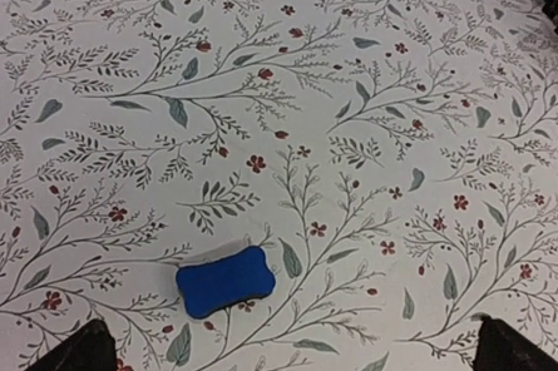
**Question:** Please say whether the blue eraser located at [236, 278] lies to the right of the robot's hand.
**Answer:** No.

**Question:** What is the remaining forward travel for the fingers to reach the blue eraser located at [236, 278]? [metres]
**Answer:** 0.160 metres.

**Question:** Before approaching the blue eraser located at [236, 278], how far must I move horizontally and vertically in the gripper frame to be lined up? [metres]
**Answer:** Left 0.043 metres, down 0.137 metres.

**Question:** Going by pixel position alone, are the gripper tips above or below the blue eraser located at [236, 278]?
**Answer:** Below.

